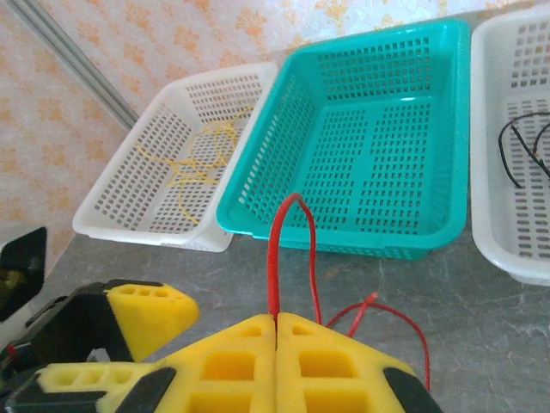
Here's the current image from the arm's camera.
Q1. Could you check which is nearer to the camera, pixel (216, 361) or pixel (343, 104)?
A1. Pixel (216, 361)

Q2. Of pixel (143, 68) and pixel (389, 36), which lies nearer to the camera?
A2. Pixel (389, 36)

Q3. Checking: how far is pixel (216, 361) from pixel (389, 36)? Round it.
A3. 21 inches

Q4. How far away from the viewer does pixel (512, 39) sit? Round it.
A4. 16 inches

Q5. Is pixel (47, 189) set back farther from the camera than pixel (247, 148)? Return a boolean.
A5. True

